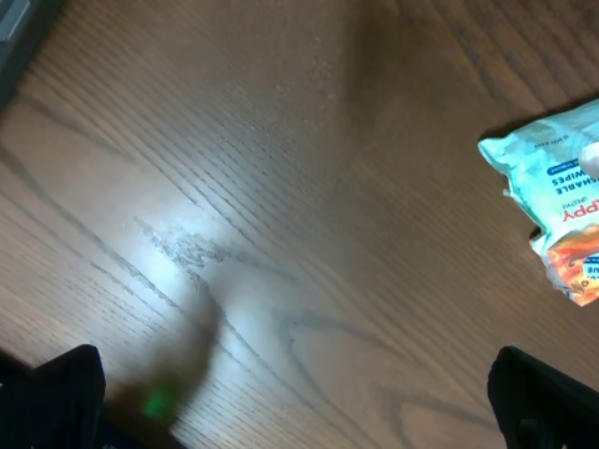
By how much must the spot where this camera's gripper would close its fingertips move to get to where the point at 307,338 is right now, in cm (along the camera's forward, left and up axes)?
(22.3, -0.8, -5.6)

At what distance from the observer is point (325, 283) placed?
0.305 meters

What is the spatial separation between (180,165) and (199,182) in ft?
0.058

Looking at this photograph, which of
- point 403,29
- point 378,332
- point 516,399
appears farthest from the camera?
point 378,332

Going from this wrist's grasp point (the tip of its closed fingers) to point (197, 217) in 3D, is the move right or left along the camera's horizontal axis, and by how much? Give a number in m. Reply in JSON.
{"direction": "left", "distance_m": 0.072}

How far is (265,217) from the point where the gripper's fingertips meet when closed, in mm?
202

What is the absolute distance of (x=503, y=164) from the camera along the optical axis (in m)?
0.263

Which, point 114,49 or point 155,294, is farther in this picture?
point 155,294

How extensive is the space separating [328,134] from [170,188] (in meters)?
0.118

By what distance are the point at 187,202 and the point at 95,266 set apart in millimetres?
90

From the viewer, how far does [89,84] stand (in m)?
0.270

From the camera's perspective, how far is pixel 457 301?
0.307m

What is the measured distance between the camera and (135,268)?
1.003ft

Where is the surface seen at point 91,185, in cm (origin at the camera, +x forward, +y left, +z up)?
(28.9, 14.9, 2.8)

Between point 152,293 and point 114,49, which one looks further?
point 152,293

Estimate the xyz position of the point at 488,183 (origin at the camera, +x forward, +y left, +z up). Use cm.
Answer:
(28.2, -13.2, 2.8)

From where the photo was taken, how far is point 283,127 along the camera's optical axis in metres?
0.275

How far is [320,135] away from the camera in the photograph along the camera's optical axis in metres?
0.276

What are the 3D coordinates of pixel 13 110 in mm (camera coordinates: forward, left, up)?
(275, 197, 79)

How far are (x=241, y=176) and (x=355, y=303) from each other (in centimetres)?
12.8

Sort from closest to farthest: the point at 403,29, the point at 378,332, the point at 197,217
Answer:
the point at 403,29
the point at 197,217
the point at 378,332

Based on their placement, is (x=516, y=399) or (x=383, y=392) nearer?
(x=516, y=399)

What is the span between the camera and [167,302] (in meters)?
0.313

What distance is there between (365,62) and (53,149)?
0.223 metres

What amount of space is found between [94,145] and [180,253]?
0.097m

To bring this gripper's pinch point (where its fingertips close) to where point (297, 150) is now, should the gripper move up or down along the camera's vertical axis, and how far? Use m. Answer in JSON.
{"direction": "up", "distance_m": 0.085}

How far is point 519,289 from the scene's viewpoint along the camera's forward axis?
0.303 meters
